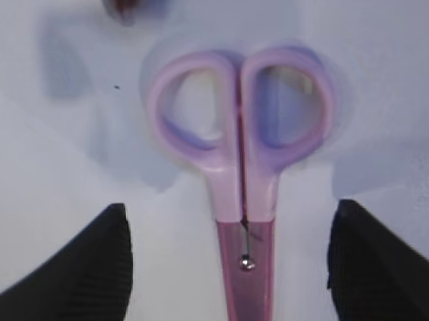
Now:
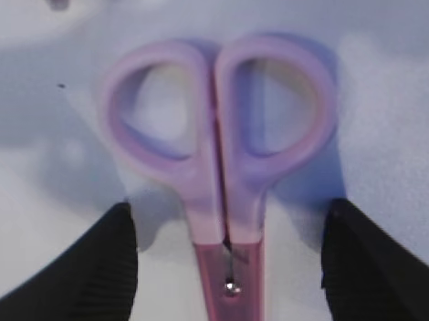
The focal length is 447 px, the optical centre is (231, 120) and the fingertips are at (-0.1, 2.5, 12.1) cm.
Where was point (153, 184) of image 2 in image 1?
[185, 170]
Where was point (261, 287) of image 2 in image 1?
[272, 264]
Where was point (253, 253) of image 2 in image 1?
[266, 232]
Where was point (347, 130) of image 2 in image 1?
[346, 128]
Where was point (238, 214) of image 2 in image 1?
[255, 196]
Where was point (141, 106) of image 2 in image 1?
[179, 104]
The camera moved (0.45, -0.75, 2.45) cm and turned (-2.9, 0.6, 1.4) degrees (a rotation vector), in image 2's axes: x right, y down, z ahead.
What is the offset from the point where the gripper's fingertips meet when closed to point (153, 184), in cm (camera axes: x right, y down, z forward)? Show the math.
Same point in image 1: (185, 170)
Lens distortion: small
With the camera's turn undone = (185, 170) rotated by (2.9, -0.6, -1.4) degrees = (181, 148)
Disparity in y = 148 - 184 = -36 px
Pixels from centre = 148 - 120 = 28 px
Depth = (focal length * move down - pixels from centre * move ahead) / disparity = (447 * (-0.75) - 28 * 2.45) / (-36) = (-335.25 - 68.6) / (-36) = -403.85 / (-36) = 11.2 cm
Right of the camera = (x - centre x) * depth / focal length = (153 - 231) * 11.2 / 447 = -2.0 cm
Down from the camera = (y - centre y) * depth / focal length = (184 - 120) * 11.2 / 447 = 1.6 cm
From the fingertips = (right, down, depth) - fingertips = (-2.0, 1.6, 11.2) - (-0.1, 2.5, 12.1) = (-1.9, -0.9, -0.9) cm
Would closing now pinch that exact spot? maybe
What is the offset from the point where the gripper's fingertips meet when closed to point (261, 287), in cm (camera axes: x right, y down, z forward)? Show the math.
Same point in image 1: (272, 264)
Lens distortion: small
With the camera's turn undone = (272, 264) rotated by (2.9, -0.6, -1.4) degrees = (270, 238)
Disparity in y = 238 - 287 = -49 px
Pixels from centre = 238 - 120 = 118 px
Depth = (focal length * move down - pixels from centre * move ahead) / disparity = (447 * (-0.75) - 118 * 2.45) / (-49) = (-335.25 - 289.1) / (-49) = -624.35 / (-49) = 12.7 cm
Right of the camera = (x - centre x) * depth / focal length = (261 - 231) * 12.7 / 447 = 0.9 cm
Down from the camera = (y - centre y) * depth / focal length = (287 - 120) * 12.7 / 447 = 4.7 cm
From the fingertips = (right, down, depth) - fingertips = (0.9, 4.7, 12.7) - (-0.1, 2.5, 12.1) = (1.0, 2.2, 0.6) cm
Would closing now pinch that exact spot? no
